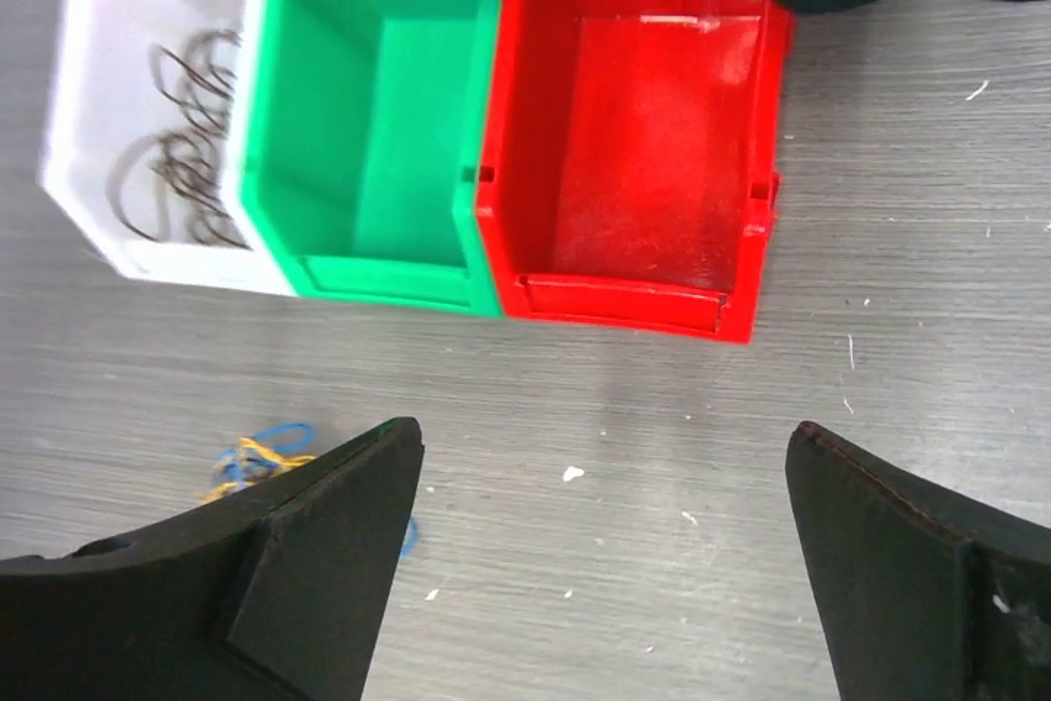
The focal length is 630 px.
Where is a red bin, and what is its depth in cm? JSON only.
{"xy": [629, 178], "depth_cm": 33.0}
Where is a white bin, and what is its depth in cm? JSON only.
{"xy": [110, 110], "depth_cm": 33.8}
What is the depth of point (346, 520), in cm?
10.9
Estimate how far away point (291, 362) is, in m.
0.376
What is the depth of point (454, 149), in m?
0.354
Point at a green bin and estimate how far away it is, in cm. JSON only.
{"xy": [375, 66], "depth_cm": 36.4}
